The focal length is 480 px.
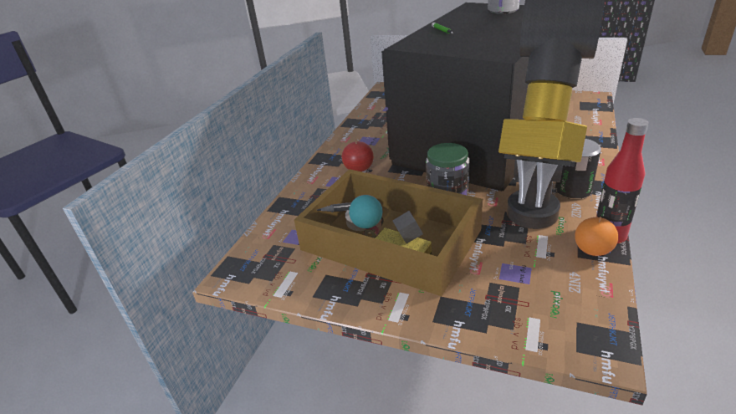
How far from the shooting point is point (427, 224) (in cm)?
98.1

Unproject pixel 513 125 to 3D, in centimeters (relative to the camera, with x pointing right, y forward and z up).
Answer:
(17.9, 59.3, 10.1)

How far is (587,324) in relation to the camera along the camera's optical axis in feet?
2.439

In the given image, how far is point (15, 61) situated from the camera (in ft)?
5.638

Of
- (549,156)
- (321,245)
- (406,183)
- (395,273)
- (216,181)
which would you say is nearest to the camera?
(549,156)

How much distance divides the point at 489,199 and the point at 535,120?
48.4cm

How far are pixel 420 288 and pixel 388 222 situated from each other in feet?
0.658

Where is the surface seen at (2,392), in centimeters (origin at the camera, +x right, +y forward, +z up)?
(-111.4, 147.1, -56.6)

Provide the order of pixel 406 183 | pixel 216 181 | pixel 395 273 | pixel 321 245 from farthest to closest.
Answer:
pixel 216 181
pixel 406 183
pixel 321 245
pixel 395 273

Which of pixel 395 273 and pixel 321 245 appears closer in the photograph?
pixel 395 273

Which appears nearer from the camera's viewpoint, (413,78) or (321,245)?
(321,245)

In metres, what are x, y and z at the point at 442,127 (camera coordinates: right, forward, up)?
(0.164, 1.057, 0.175)

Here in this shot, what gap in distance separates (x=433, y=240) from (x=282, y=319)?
0.322 m

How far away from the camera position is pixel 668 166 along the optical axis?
2157 mm

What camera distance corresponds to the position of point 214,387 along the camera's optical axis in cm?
132.8

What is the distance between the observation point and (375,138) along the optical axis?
1.321m

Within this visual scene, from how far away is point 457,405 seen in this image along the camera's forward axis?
4.278 ft

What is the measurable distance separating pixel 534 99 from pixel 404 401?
3.328ft

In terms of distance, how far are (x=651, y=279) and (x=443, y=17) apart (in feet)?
3.688

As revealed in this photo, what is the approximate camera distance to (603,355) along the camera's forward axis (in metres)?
0.697

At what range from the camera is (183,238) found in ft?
3.716

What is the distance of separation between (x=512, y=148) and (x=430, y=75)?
463 millimetres
